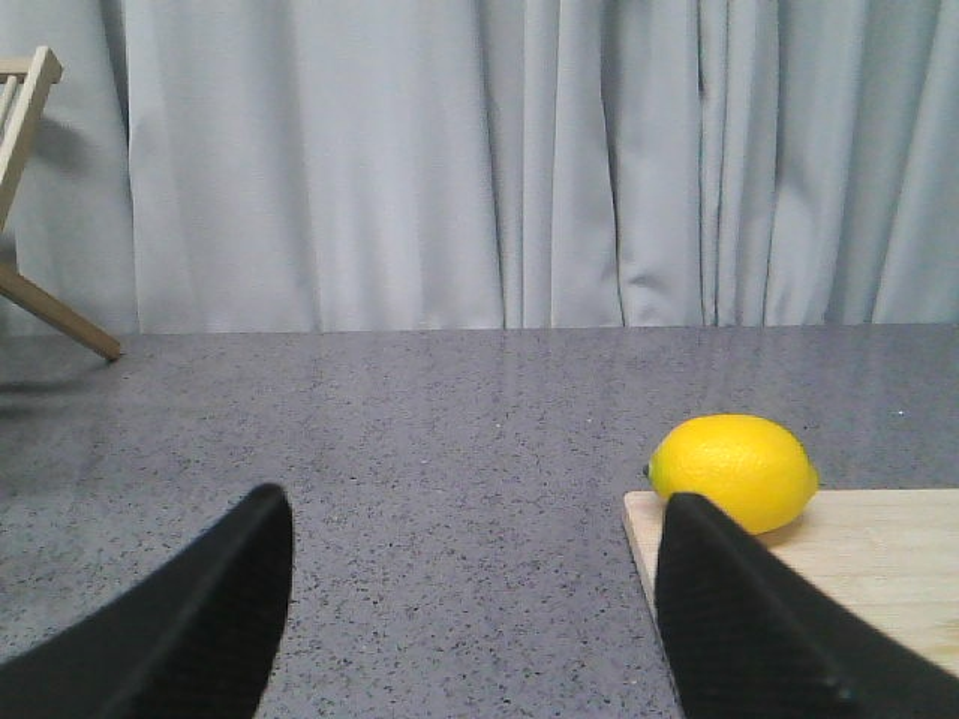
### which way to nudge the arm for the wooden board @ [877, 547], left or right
Right

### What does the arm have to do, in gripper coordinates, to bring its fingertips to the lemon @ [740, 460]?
14.3 cm to the right, then 13.2 cm down, then 24.7 cm forward

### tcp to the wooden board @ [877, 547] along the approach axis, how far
24.4 cm

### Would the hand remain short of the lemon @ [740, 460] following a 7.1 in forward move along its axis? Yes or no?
Yes

